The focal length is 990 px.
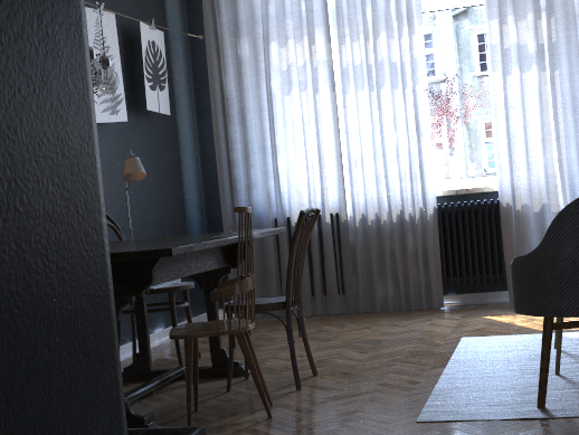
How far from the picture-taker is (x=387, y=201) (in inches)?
279

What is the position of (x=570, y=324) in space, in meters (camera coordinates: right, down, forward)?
(1.05, 0.40, 3.66)

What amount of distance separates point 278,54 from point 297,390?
344 cm

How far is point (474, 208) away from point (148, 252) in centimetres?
385

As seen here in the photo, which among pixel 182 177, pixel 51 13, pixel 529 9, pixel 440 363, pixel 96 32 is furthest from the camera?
pixel 182 177

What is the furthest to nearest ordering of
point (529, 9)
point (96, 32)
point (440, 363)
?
point (529, 9)
point (96, 32)
point (440, 363)

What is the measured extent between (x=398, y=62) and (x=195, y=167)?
1718mm

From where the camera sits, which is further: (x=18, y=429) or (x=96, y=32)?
(x=96, y=32)

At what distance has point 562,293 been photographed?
138 inches

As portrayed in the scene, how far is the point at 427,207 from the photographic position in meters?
6.98

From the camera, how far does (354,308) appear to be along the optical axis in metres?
7.17

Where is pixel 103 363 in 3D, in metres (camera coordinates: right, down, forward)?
(-0.33, 0.26, 1.73)

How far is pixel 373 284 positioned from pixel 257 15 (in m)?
2.14

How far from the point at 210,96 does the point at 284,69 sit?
1.94ft

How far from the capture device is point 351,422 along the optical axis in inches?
147

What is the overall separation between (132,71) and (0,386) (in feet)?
17.4

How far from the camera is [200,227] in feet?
24.7

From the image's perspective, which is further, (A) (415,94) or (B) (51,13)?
(A) (415,94)

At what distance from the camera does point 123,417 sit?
179 centimetres

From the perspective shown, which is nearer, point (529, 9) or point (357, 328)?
point (357, 328)

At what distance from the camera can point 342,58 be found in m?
7.09

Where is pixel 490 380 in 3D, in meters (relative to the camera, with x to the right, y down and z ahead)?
(0.87, 0.71, 4.26)

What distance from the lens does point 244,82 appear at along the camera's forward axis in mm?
7364
